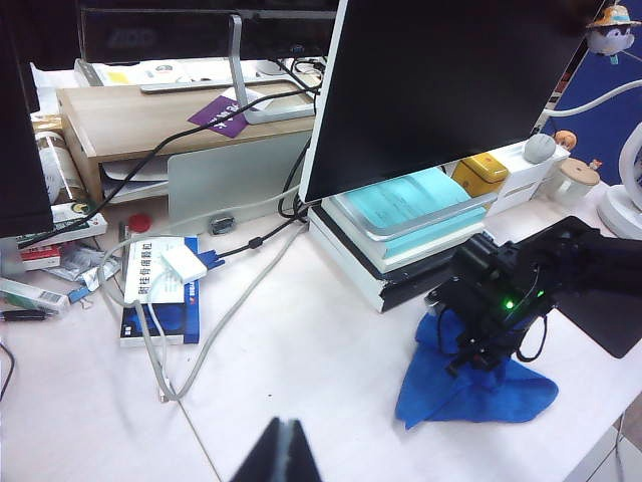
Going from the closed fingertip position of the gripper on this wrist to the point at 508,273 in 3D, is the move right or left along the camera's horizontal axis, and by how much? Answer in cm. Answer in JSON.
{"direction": "right", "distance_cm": 20.9}

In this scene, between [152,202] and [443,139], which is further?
[152,202]

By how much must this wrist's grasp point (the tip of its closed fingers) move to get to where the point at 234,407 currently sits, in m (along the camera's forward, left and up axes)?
(0.473, 0.109, -0.167)

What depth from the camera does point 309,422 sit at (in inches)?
22.61

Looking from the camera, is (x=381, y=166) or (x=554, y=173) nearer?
(x=381, y=166)

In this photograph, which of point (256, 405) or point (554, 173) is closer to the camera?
point (256, 405)

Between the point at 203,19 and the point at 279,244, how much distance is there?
0.378m

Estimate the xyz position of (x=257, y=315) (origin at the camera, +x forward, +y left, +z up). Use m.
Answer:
(0.677, 0.108, -0.109)

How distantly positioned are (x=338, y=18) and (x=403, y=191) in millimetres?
408

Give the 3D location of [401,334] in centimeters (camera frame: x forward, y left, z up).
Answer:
(70.8, -11.2, -14.4)

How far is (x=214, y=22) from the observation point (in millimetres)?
731

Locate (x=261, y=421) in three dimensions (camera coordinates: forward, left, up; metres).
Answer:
(0.562, 0.084, -0.220)

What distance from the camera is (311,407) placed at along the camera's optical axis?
23.22 inches

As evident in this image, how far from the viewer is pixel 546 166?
3.305ft

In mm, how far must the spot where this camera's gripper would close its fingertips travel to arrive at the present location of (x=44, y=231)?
371

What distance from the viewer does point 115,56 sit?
0.678 meters

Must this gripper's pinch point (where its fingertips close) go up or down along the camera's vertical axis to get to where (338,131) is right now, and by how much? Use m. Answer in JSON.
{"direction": "up", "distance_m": 0.172}

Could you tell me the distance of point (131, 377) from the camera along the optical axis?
1.862ft

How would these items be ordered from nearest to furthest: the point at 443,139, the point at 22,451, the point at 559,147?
the point at 22,451
the point at 443,139
the point at 559,147

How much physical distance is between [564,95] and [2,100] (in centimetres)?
323.6

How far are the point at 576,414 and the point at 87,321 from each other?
2.303ft

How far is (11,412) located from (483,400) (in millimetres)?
586

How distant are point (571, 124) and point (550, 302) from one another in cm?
257.8

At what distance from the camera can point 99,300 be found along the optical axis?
25.09 inches

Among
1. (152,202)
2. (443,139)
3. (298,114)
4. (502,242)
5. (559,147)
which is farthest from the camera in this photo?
(559,147)

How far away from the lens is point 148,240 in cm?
70.5

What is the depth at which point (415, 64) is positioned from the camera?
0.551m
